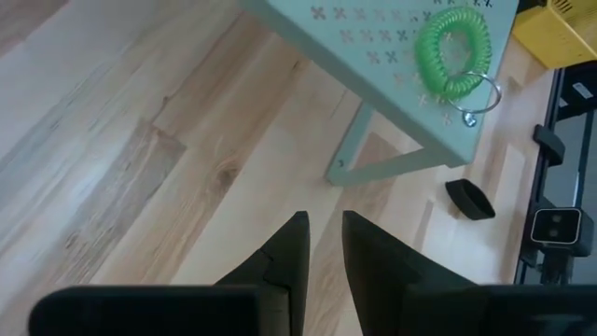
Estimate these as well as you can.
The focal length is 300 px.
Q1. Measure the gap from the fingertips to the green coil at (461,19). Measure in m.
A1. 0.135 m

